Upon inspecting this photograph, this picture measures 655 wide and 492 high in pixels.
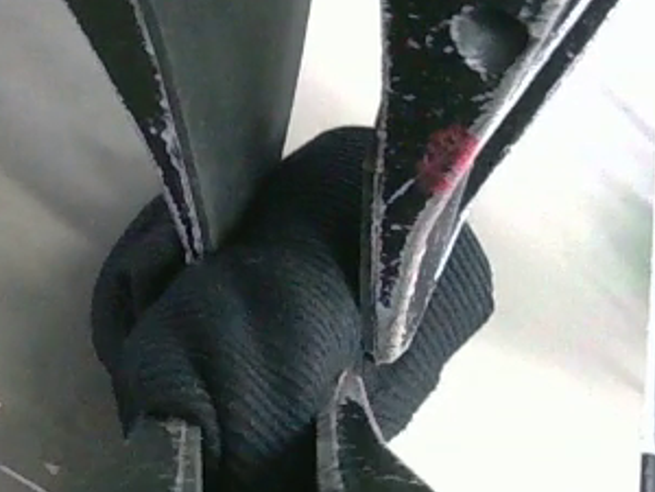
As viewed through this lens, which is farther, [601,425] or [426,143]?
[601,425]

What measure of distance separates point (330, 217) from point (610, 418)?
16.7 cm

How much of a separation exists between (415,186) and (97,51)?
4.7 cm

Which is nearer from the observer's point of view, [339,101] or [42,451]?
[42,451]

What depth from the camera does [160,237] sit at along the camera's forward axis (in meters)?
0.150

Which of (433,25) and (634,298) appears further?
(634,298)

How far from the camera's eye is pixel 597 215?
0.304 m

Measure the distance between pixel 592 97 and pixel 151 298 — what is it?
0.233 meters

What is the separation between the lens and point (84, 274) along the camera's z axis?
0.162 m

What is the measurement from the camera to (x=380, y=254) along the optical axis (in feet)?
0.411

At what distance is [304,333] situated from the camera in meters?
0.127

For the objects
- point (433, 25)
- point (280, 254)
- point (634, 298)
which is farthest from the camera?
point (634, 298)

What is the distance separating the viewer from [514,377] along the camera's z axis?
245 mm

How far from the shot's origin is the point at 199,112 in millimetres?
124

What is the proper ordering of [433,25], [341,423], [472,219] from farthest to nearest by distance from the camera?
[472,219] → [341,423] → [433,25]

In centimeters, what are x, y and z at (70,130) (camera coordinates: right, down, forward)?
(-5.2, -2.3, 16.9)

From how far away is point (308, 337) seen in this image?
12.7 centimetres

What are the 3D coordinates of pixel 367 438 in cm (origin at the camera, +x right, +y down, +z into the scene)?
(0.5, 2.5, 11.0)

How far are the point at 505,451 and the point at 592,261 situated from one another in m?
0.088

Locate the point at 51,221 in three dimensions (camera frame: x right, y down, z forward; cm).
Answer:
(-5.3, -0.5, 16.0)

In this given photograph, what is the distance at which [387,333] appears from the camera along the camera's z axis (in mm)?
140

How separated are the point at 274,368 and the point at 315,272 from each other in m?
0.018

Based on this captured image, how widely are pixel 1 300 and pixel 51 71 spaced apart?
50 millimetres
